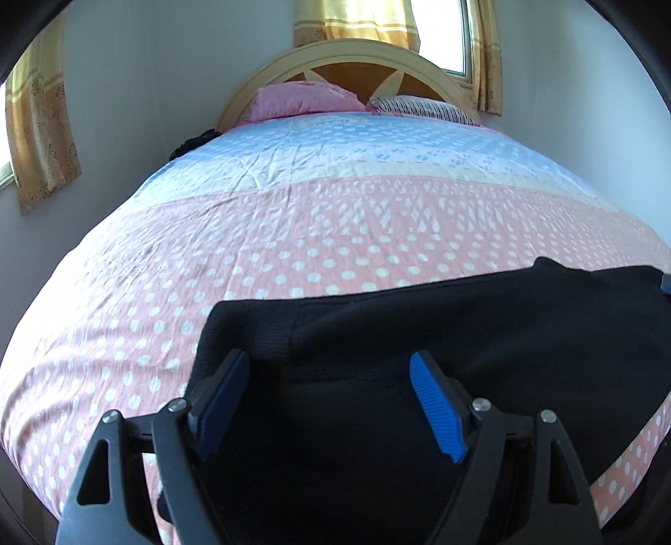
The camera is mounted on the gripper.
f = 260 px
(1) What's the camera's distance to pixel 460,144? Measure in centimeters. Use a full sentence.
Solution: Pixel 460,144 is at a depth of 57.9 cm.
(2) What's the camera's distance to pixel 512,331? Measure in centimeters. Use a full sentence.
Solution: Pixel 512,331 is at a depth of 12.1 cm.
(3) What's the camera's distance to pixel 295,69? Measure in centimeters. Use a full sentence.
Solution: Pixel 295,69 is at a depth of 123.2 cm.
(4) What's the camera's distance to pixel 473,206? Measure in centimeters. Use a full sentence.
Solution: Pixel 473,206 is at a depth of 26.6 cm.
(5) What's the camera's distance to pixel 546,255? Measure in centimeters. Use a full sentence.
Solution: Pixel 546,255 is at a depth of 19.4 cm.
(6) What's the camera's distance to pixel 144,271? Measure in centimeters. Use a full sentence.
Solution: Pixel 144,271 is at a depth of 20.2 cm.
